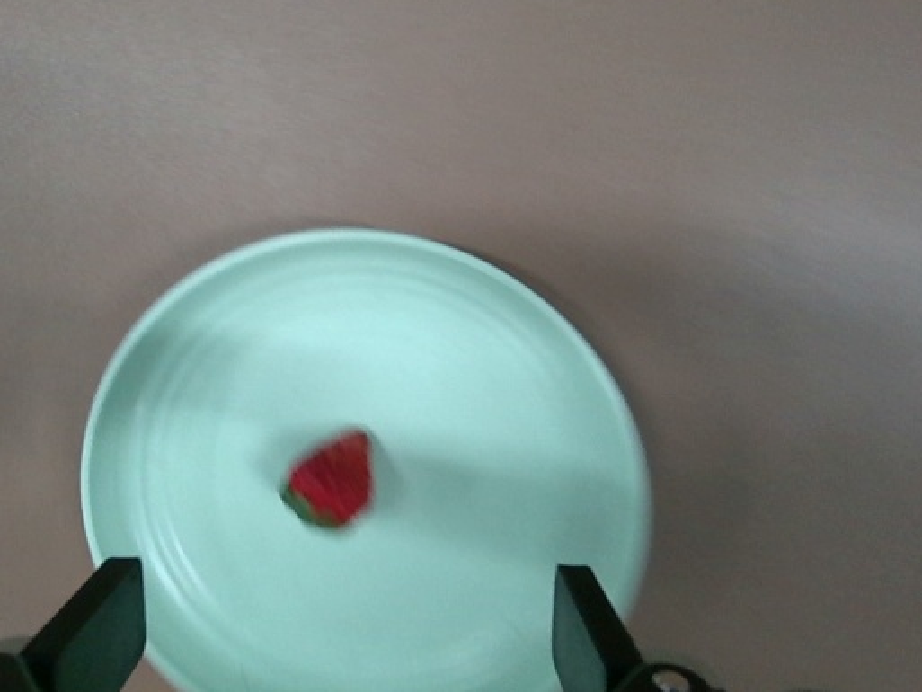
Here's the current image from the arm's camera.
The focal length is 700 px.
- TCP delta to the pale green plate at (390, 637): 1 centimeter to the right, 6 centimeters down and 10 centimeters forward
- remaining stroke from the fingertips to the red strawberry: 7 centimeters
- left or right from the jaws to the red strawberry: left
